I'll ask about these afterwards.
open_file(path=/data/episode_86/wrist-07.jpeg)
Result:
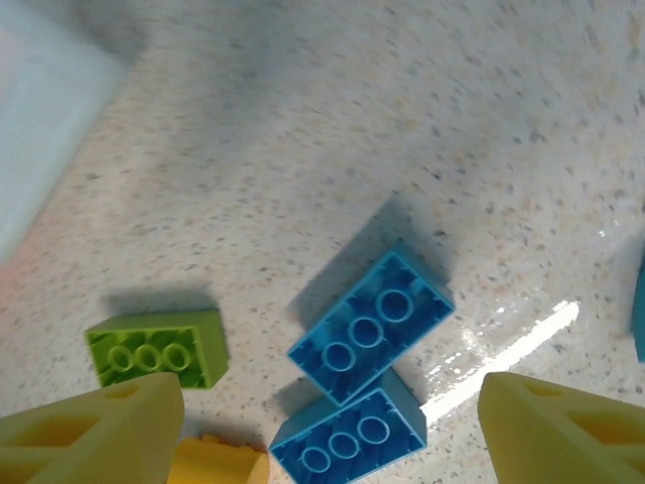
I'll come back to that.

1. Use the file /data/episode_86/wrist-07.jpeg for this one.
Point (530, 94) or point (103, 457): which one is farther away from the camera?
Point (530, 94).
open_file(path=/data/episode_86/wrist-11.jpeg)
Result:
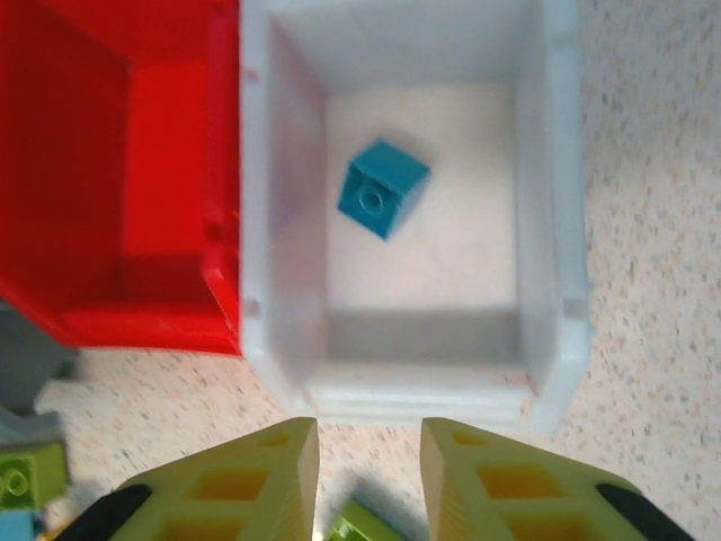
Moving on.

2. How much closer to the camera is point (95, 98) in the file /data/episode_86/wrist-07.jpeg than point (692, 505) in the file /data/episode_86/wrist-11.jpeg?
54 mm.
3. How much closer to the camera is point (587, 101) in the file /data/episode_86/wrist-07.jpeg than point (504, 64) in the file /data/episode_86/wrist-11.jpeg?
70 mm.
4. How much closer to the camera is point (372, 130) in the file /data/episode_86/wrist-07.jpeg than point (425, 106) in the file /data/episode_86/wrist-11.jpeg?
71 mm.
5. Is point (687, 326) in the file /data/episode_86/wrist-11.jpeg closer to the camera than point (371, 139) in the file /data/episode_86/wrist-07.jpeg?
No.
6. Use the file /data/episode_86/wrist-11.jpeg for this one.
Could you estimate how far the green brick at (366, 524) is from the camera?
217 mm.
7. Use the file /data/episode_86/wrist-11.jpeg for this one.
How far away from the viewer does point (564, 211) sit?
146 mm.
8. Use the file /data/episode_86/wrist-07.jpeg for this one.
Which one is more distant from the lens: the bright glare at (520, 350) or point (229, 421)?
Point (229, 421).
